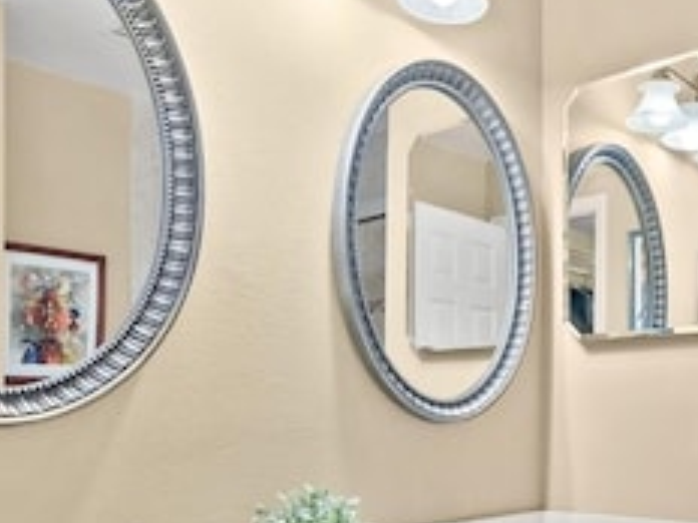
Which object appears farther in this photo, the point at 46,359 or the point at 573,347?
the point at 573,347

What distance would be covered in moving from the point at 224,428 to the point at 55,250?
41cm

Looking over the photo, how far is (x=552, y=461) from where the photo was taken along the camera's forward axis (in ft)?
7.16

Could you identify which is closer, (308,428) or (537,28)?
(308,428)

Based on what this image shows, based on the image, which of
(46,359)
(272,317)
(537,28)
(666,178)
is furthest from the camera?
(537,28)

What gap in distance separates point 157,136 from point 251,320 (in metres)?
0.36

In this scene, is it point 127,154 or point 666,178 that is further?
point 666,178

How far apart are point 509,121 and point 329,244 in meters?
0.73

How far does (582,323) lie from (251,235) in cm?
94

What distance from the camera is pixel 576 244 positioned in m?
2.21

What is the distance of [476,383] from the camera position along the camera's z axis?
2.06 m

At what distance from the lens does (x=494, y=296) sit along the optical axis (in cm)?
214

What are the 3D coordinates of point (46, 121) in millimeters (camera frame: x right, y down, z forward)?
(-458, -205, 1531)

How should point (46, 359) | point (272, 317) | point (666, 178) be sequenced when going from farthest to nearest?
point (666, 178) → point (272, 317) → point (46, 359)

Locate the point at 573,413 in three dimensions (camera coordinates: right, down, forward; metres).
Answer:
(0.61, 0.41, 2.17)

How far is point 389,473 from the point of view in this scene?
1.85m

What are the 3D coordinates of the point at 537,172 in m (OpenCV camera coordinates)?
(0.53, -0.24, 2.34)

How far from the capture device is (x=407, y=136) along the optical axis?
203 centimetres

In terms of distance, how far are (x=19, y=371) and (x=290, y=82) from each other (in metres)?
0.78

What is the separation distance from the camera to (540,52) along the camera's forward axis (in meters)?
2.42

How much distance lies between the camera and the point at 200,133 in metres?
1.66

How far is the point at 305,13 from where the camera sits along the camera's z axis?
1887mm

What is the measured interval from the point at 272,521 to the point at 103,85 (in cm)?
79
